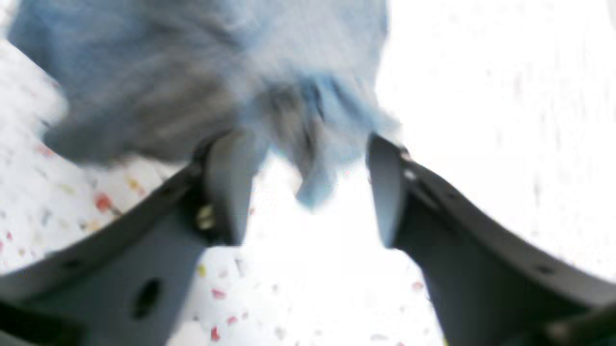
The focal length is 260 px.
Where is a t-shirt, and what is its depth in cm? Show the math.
Position in the image: (192, 72)
Edge pixels: (68, 103), (377, 103)
Size in the image = 377 - 68 = 309 px
Real size ≈ 28.0 cm
Depth = focal length · real size / size in the image = 260 · 28.0 / 309 = 23.6 cm
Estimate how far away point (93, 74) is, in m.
0.226
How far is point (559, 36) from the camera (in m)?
0.292
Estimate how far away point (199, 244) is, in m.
0.090
